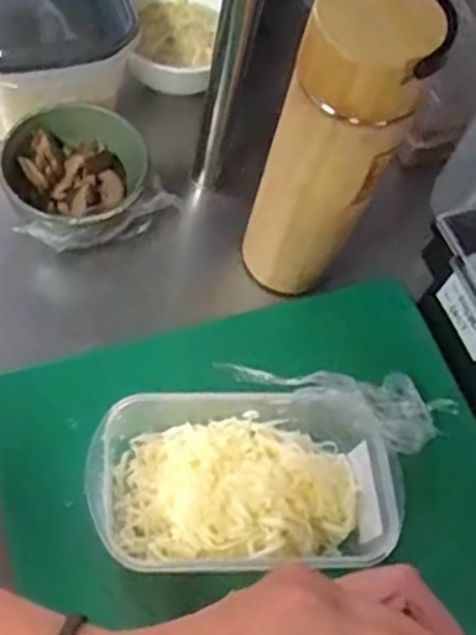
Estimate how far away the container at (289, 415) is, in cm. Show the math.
Edges: (85, 481), (403, 481)
Real span ≈ 17.6 cm
Apparent span = 403 − 85 = 318 px
Focal length ≈ 710 px
Distance = focal length × real span ÷ apparent span = 710 × 17.6 ÷ 318 = 39.3 cm
